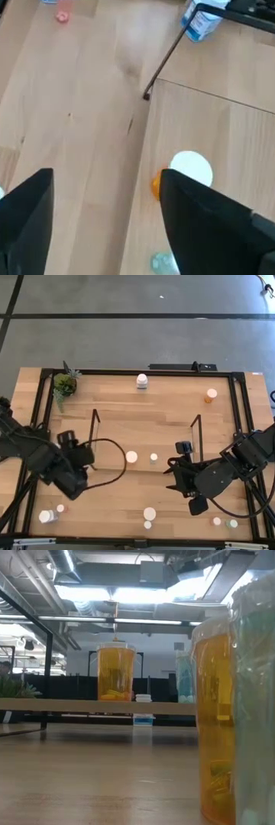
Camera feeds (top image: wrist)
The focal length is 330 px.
Give me the depth of point x=98, y=206.
16.7 inches

So how far away from us is point x=218, y=14 in this picture?
14.0 inches

In this photo, does point x=226, y=63 lie less than 50 inches from the point the shot was taken from? True or false?
True

Which sits in front relative to the camera, point x=152, y=21 or point x=238, y=214?
Point x=238, y=214

Tell me the distance between point x=226, y=63 and point x=8, y=273.
22.8 inches

Which one is closer to the lens, point x=8, y=273 or point x=138, y=244, in this image?
Point x=8, y=273

Can you estimate how far point x=98, y=206 is from point x=218, y=14?
10.2 inches

